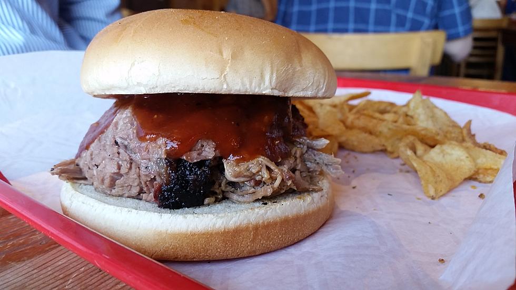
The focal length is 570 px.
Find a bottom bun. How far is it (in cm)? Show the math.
Location: (201, 222)
Edges: (65, 213), (321, 224)
Size in the image = sqrt((321 - 65)^2 + (224 - 213)^2) = 256 px
Actual size: about 10.8 cm
Distance from the camera = focal length * actual size / size in the image = 570 * 10.8 / 256 = 24.0 cm
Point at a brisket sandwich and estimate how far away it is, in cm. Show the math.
Location: (200, 138)
Edges: (51, 169), (333, 93)
Size in the image = sqrt((333 - 51)^2 + (169 - 93)^2) = 292 px
Actual size: about 12.4 cm
Distance from the camera = focal length * actual size / size in the image = 570 * 12.4 / 292 = 24.2 cm
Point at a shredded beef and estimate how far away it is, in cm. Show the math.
Location: (194, 167)
Edges: (55, 167), (341, 171)
Size in the image = sqrt((341 - 55)^2 + (171 - 167)^2) = 286 px
Actual size: about 12.4 cm
Distance from the camera = focal length * actual size / size in the image = 570 * 12.4 / 286 = 24.7 cm
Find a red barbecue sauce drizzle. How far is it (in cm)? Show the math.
Location: (209, 123)
Edges: (92, 125), (291, 128)
Size in the image = sqrt((291 - 92)^2 + (128 - 125)^2) = 199 px
Actual size: about 8.6 cm
Distance from the camera = focal length * actual size / size in the image = 570 * 8.6 / 199 = 24.6 cm
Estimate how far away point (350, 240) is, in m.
0.26
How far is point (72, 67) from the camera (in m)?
0.36
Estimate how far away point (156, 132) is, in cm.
24.2
